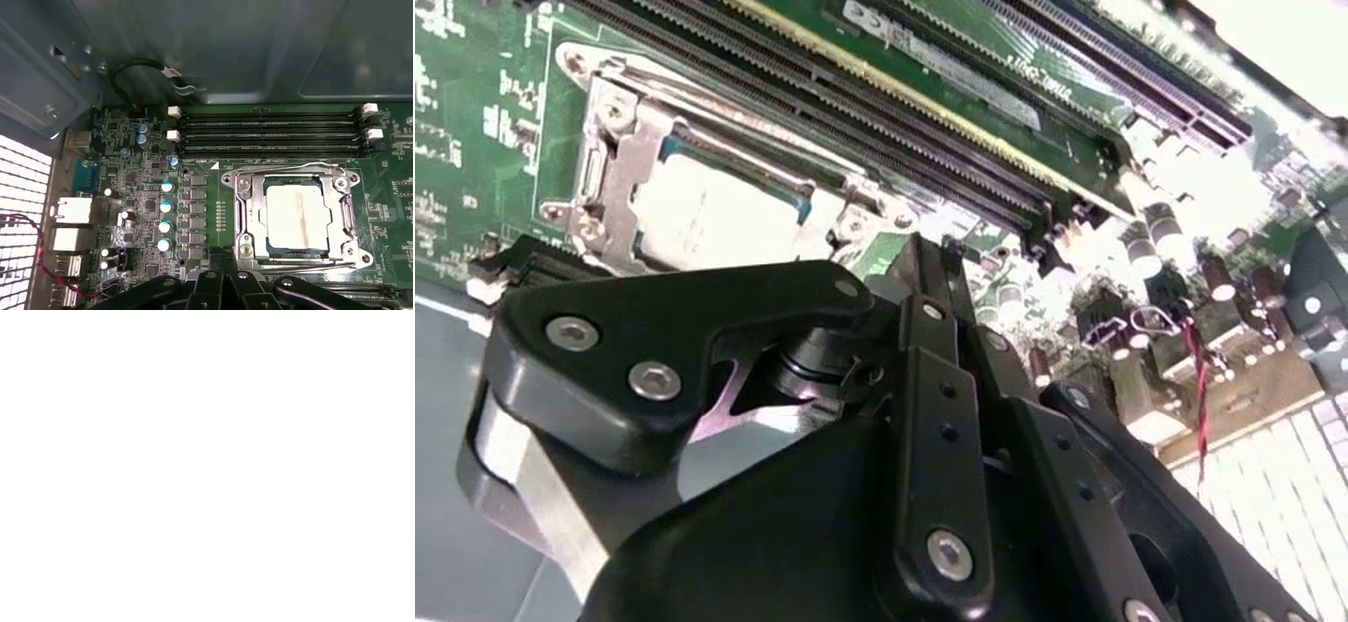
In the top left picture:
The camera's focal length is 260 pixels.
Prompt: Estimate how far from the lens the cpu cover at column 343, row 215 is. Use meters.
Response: The camera is separated from the cpu cover at column 343, row 215 by 0.177 m.

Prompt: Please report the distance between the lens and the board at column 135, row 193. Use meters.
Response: The range from the camera to the board at column 135, row 193 is 0.196 m.

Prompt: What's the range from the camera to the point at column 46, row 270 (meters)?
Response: Looking through the camera, the point at column 46, row 270 is about 0.135 m away.

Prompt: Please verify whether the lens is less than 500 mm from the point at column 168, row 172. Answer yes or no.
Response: Yes.

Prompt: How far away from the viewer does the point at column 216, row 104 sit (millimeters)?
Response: From the lens, the point at column 216, row 104 is about 215 mm away.

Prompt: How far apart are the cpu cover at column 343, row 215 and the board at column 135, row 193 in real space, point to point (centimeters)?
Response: Measured point to point, the cpu cover at column 343, row 215 and the board at column 135, row 193 are 15.1 cm apart.

